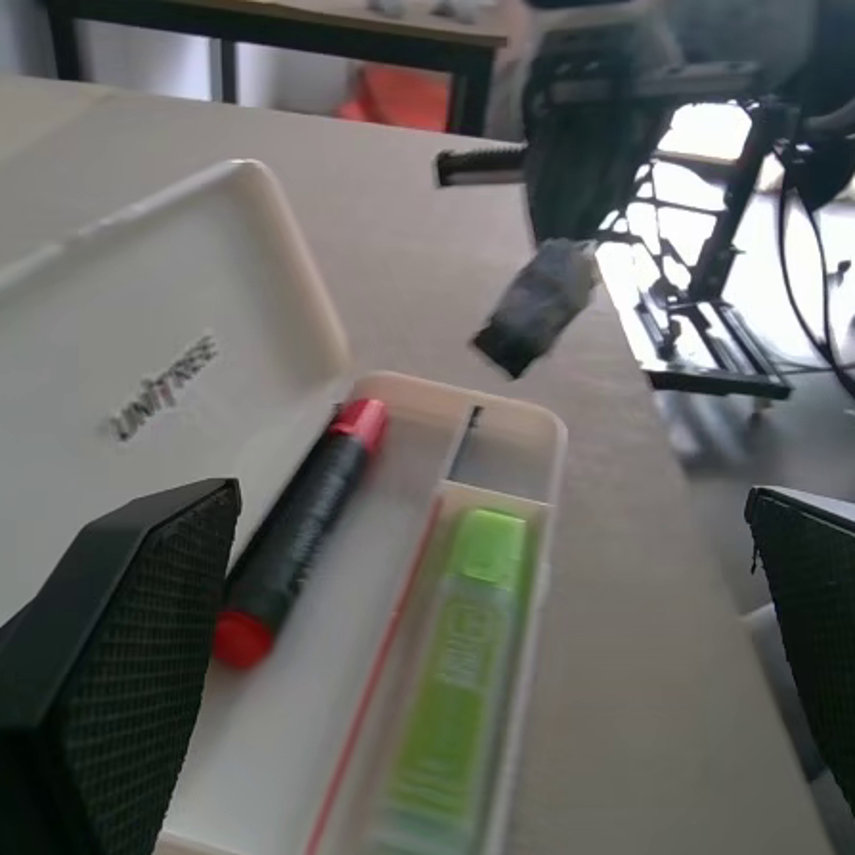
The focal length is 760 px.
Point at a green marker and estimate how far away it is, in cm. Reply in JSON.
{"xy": [431, 808], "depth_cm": 17.1}
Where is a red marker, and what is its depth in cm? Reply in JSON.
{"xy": [268, 574], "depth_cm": 20.3}
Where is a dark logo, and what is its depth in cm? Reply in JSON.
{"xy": [159, 391], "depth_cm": 21.0}
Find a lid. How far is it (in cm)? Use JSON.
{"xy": [163, 349], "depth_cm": 21.3}
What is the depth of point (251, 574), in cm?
20.3
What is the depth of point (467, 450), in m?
0.288
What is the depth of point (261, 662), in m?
0.202
